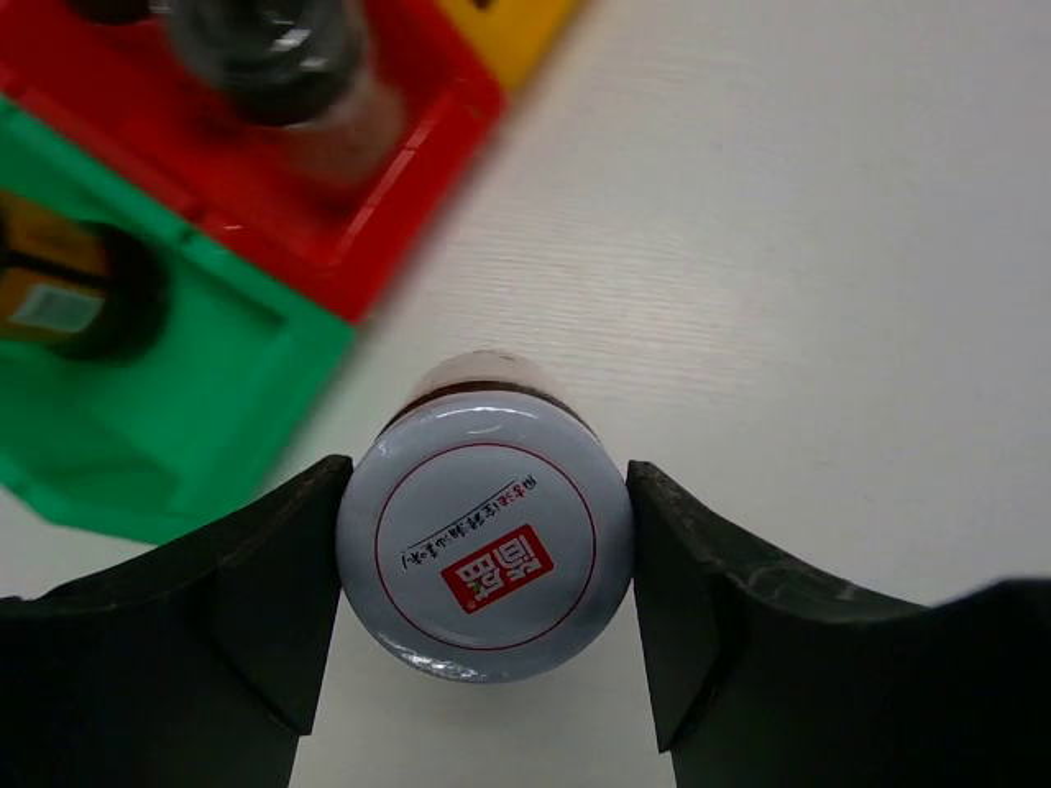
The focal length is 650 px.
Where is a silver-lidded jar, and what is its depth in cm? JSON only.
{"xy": [486, 540], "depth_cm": 12.1}
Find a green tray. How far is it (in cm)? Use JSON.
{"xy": [143, 450], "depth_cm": 31.4}
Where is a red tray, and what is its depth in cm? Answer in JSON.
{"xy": [110, 86], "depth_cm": 30.7}
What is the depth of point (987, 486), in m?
0.283
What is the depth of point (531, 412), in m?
0.122
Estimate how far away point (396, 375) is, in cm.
30.6
